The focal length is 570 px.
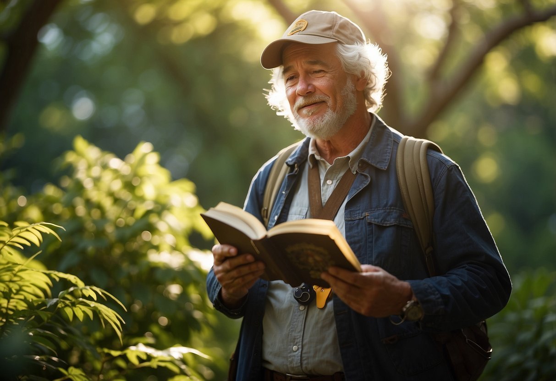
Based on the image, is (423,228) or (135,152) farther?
(135,152)

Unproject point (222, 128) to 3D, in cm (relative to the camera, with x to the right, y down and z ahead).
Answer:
(-140, -155, 1422)

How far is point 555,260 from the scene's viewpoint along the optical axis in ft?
64.6

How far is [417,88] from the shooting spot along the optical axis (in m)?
15.0

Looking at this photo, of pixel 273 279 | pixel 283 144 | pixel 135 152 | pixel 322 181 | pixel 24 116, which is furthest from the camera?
pixel 24 116

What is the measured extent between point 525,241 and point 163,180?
2100 cm

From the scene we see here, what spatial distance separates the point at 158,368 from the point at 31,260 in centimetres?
105

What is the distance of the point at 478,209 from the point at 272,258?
0.92 meters

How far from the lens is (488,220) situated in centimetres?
2216

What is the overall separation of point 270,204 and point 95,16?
1023 centimetres

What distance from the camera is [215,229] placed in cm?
228

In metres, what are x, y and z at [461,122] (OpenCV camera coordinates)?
(6.08, -2.27, 18.80)

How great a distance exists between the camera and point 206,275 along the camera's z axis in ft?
12.4

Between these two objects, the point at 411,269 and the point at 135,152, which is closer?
the point at 411,269

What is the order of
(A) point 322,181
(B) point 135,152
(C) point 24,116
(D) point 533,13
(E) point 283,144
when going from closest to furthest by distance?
(A) point 322,181 < (B) point 135,152 < (D) point 533,13 < (E) point 283,144 < (C) point 24,116

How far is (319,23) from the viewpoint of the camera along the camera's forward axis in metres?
2.76

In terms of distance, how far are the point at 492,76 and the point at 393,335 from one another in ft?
32.6

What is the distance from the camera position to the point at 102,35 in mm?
13117

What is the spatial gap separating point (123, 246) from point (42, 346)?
1.36m

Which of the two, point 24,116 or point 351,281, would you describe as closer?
point 351,281

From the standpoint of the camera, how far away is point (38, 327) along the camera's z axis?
2.62m

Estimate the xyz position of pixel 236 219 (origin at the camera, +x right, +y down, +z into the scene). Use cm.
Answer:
(-16, 11, 222)

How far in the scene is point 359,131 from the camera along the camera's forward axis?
2.83 meters
